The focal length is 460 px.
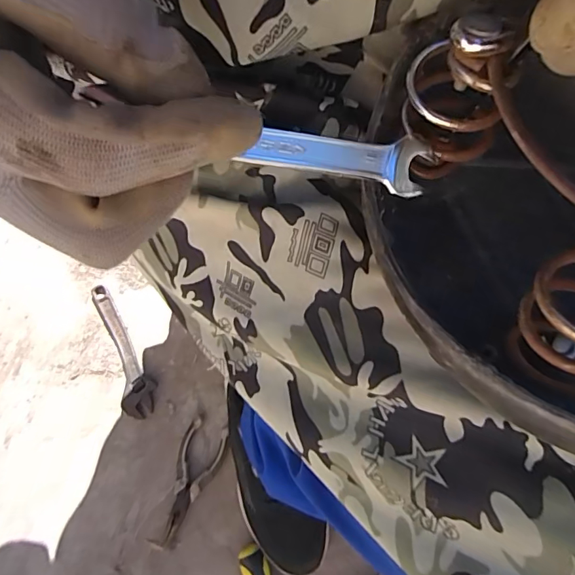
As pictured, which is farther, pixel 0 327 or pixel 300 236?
pixel 0 327

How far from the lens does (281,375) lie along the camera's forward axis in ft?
0.797

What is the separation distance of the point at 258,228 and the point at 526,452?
14.8 cm

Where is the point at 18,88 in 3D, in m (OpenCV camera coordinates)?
(-0.066, -0.049, 0.112)

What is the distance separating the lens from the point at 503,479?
17.9 cm

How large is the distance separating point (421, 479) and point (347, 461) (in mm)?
34

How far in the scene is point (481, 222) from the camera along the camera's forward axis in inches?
7.98

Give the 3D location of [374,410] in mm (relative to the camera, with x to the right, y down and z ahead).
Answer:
(40, 57, 212)

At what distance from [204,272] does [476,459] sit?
5.99 inches

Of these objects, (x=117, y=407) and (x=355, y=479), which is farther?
(x=117, y=407)

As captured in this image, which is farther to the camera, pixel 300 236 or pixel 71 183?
pixel 300 236

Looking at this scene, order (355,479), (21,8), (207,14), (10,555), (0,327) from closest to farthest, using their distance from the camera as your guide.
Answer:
(21,8) → (207,14) → (355,479) → (10,555) → (0,327)

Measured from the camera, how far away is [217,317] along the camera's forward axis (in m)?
0.238

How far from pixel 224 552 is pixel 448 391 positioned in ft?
1.642

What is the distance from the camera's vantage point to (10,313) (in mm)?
651

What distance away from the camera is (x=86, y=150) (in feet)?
0.389

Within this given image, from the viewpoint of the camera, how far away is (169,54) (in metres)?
0.136

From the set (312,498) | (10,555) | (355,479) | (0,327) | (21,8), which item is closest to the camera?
(21,8)

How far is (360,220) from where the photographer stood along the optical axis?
0.715 ft

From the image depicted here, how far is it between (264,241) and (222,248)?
0.023 m

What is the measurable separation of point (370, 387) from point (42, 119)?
15.4 centimetres

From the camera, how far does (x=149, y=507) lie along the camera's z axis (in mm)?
584

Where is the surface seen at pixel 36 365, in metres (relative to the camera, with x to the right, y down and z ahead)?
(-0.344, 0.106, 0.628)
